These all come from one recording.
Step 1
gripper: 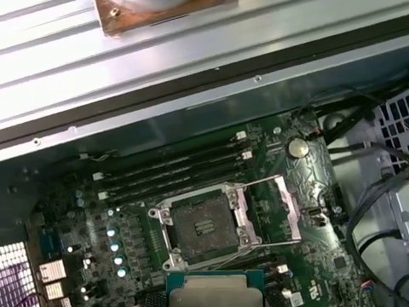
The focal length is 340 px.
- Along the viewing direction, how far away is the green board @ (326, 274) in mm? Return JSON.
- {"result_mm": 334}
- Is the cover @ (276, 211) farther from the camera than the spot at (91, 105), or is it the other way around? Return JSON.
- {"result": "cover @ (276, 211)"}
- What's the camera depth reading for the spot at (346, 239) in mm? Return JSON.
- {"result_mm": 328}
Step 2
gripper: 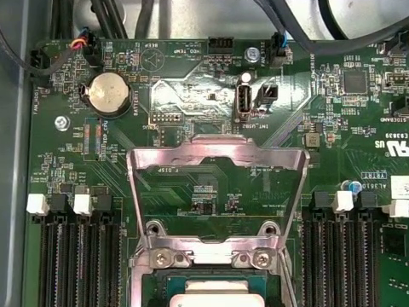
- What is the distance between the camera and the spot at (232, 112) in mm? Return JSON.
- {"result_mm": 170}
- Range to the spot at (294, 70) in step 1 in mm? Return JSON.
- {"result_mm": 206}
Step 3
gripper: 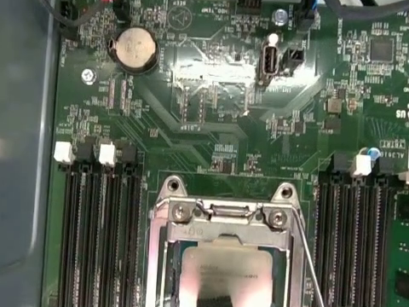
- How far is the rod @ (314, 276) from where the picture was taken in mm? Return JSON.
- {"result_mm": 161}
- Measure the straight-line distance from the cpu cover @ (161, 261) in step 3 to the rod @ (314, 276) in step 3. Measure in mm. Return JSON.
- {"result_mm": 75}
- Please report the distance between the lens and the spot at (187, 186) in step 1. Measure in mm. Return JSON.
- {"result_mm": 342}
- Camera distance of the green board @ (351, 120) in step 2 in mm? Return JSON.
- {"result_mm": 170}
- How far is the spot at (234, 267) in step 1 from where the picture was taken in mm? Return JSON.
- {"result_mm": 330}
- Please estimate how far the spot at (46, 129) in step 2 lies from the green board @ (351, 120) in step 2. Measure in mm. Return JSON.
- {"result_mm": 151}
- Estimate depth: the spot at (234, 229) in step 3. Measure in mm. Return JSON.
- {"result_mm": 159}
